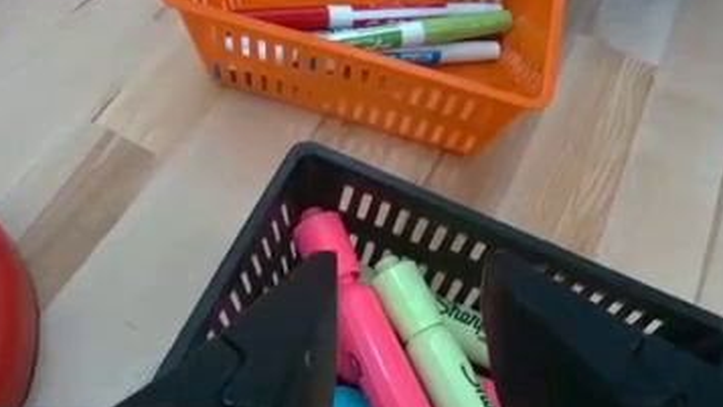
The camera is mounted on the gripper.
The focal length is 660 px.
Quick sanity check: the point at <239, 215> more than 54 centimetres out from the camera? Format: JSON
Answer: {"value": false}
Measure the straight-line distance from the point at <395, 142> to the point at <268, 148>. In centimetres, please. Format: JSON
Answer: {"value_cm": 5.6}
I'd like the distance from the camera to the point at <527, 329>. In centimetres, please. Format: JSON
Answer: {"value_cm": 8.7}
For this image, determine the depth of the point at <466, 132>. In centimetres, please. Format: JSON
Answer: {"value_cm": 27.2}
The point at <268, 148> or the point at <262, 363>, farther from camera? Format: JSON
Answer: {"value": "point at <268, 148>"}
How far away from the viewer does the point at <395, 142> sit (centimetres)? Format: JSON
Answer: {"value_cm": 29.1}
